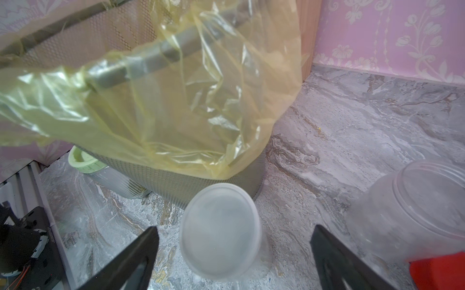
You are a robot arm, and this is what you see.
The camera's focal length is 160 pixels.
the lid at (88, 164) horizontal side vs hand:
Left
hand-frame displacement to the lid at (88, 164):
Left by 0.209 m; down by 0.043 m; forward by 0.131 m
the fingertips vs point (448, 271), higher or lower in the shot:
Higher
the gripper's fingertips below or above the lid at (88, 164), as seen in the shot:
Below
